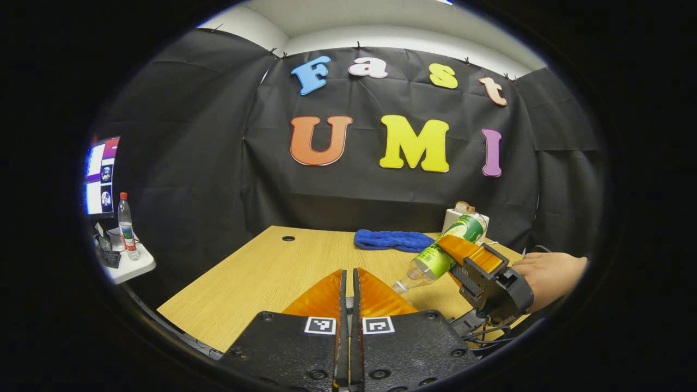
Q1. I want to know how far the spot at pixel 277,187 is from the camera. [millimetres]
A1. 802 mm.

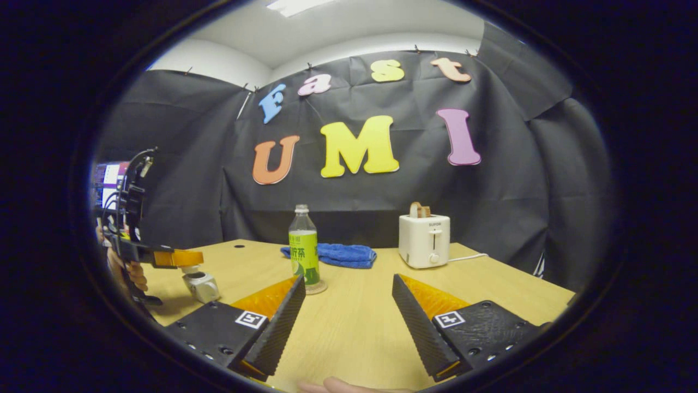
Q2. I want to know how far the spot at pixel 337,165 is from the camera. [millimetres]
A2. 773 mm.

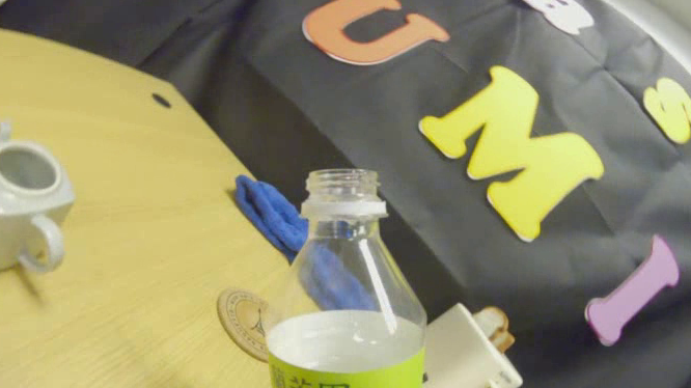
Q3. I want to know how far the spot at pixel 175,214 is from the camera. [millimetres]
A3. 373 mm.

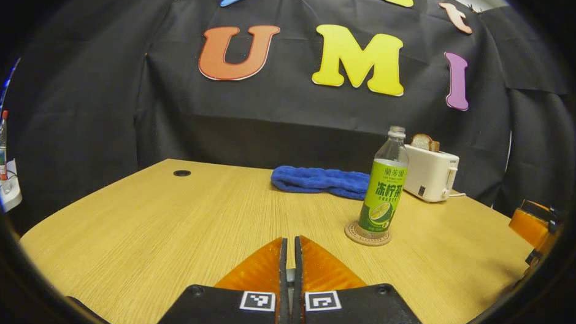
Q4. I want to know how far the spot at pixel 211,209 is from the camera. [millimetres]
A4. 348 mm.

